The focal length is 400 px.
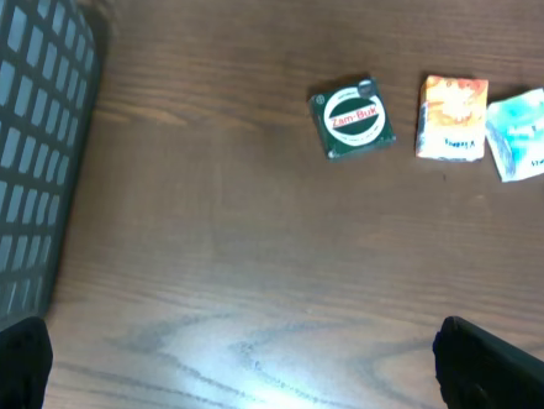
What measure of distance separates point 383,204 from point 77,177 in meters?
0.30

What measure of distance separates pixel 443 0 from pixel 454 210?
0.22 metres

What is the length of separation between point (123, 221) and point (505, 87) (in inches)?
15.74

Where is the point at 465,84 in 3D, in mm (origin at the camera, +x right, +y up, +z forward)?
(178, 111, 382)

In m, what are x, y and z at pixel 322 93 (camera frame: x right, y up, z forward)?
(0.050, 0.112, 0.407)

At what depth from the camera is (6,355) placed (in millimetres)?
78

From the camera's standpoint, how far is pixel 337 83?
16.06 inches

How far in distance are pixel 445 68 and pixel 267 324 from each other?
12.11 inches

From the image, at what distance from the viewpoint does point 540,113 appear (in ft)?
1.22

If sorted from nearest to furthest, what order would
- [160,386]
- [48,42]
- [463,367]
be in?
[463,367] < [48,42] < [160,386]

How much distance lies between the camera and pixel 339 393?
37.5cm

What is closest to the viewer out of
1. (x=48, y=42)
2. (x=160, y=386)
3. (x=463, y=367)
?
(x=463, y=367)

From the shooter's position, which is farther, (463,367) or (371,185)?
(371,185)

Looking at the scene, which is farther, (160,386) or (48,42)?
(160,386)

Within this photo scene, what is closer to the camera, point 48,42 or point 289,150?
point 48,42

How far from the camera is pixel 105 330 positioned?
1.236 ft

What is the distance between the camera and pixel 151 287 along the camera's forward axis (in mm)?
382

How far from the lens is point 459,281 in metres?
0.39

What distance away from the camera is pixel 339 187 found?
15.62 inches

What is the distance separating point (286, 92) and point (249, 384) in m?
0.29

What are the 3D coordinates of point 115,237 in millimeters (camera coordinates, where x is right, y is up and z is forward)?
(-156, -33, 387)

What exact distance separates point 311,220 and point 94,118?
245 millimetres

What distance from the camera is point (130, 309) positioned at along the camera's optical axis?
0.38 m
